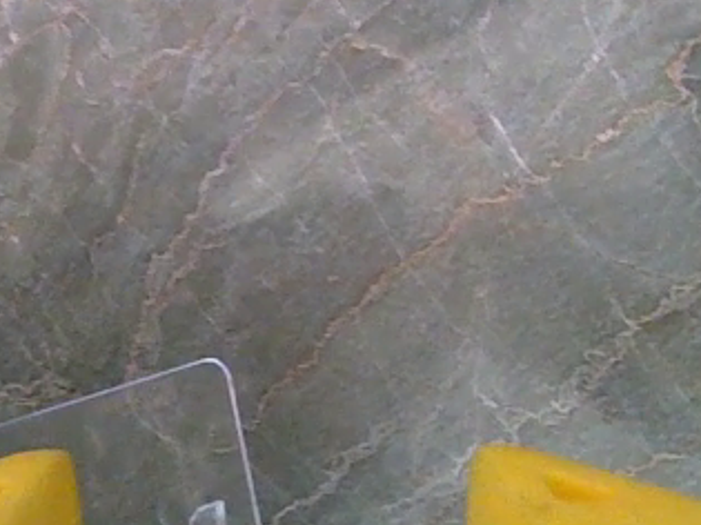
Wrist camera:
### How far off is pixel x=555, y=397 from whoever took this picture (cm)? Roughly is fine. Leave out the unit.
14

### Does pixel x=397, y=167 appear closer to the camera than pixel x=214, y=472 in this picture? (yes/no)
Yes.

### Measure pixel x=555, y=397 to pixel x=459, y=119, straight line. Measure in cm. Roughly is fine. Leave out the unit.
5

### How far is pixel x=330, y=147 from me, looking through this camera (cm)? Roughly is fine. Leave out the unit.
15

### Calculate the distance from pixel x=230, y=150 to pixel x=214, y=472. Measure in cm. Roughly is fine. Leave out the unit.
6

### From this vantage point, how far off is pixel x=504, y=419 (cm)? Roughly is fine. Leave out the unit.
15

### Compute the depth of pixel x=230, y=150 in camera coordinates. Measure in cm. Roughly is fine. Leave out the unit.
16

